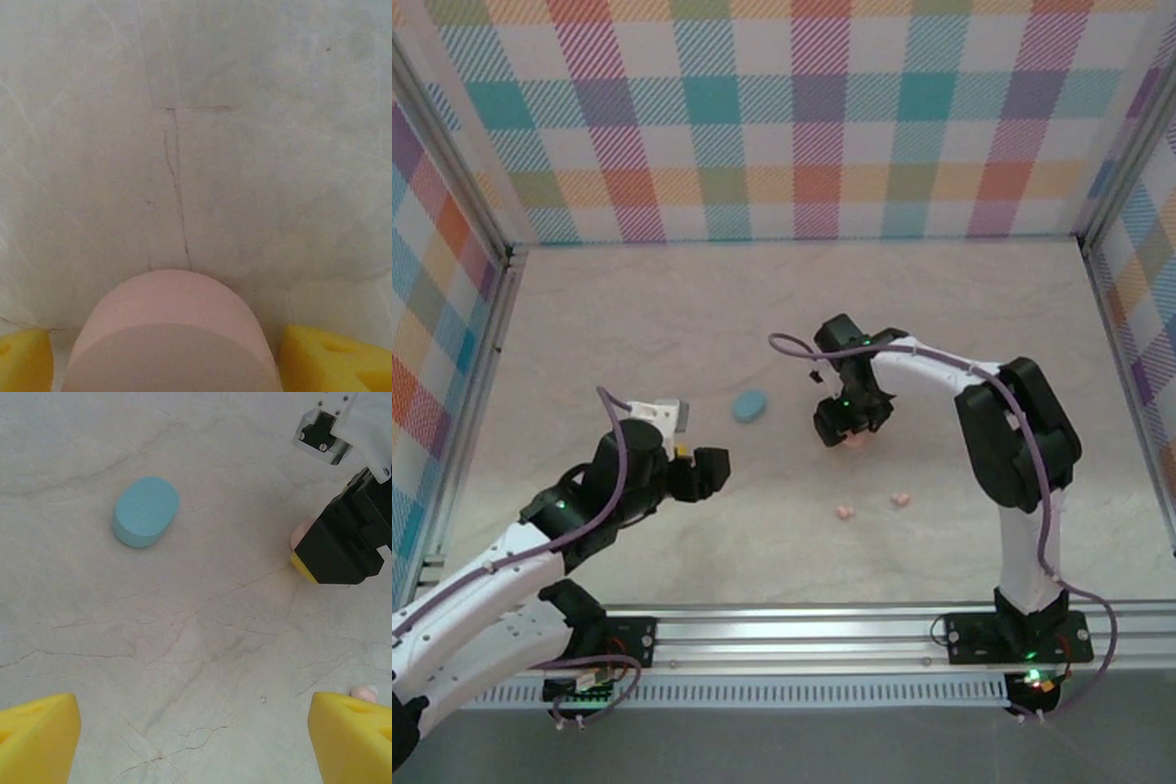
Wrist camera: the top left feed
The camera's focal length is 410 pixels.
The pink oval charging case @ (173,355) appears at a camera distance of 2.6 inches.
Measured from the camera, the spot at pixel (29,265) is 3.5 inches away.
From the pink oval charging case @ (173,355) to the spot at pixel (62,248) it is 1.4 inches.
The segment joining the spot at pixel (29,265) and the spot at pixel (49,376) has a length of 1.0 inches.
Of the spot at pixel (245,384) and the spot at pixel (49,376), the lower depth value goes to the spot at pixel (245,384).
The straight-line distance between the spot at pixel (45,59) and the spot at pixel (245,384) is 2.6 inches.
The camera is separated from the spot at pixel (55,344) by 3.7 inches.
